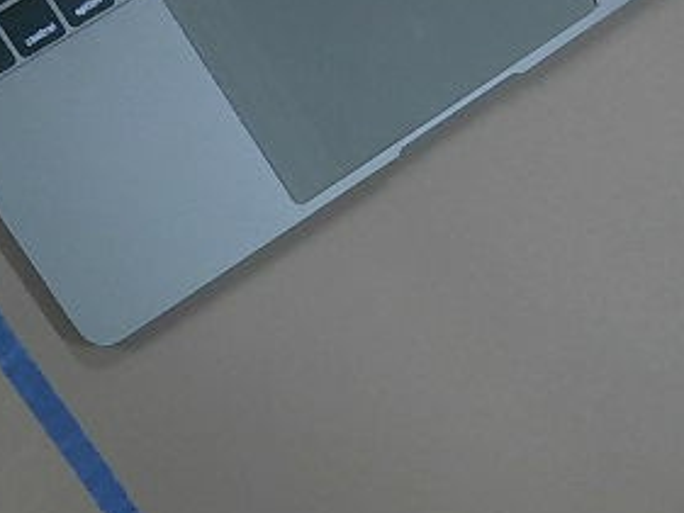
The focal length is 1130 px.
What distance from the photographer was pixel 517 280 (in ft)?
1.346

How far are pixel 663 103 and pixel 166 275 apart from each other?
7.80 inches

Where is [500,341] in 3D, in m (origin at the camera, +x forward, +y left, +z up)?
(0.406, -0.056, -0.030)

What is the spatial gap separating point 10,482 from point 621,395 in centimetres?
21.8

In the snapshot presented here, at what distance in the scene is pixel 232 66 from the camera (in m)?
0.384

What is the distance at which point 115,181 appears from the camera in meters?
0.369

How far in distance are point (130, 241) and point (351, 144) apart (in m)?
0.084

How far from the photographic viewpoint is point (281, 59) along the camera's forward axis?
15.34 inches

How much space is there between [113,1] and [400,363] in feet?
0.514

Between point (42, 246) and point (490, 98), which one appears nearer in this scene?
point (42, 246)

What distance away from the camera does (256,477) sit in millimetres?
375

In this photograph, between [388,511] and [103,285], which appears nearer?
[103,285]

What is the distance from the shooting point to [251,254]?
1.256 feet

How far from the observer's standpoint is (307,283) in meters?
0.388

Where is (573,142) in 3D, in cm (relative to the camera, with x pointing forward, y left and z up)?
(42.2, -8.3, 4.1)

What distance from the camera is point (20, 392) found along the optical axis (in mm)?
355

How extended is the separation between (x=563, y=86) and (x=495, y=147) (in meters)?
0.036

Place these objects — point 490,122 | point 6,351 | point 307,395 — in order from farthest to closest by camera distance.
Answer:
1. point 490,122
2. point 307,395
3. point 6,351

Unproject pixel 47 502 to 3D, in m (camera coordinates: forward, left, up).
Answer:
(0.354, 0.095, -0.079)

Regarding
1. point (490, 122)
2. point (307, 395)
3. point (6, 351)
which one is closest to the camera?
point (6, 351)

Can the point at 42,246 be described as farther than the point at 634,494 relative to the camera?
No

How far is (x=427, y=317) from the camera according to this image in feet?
1.309
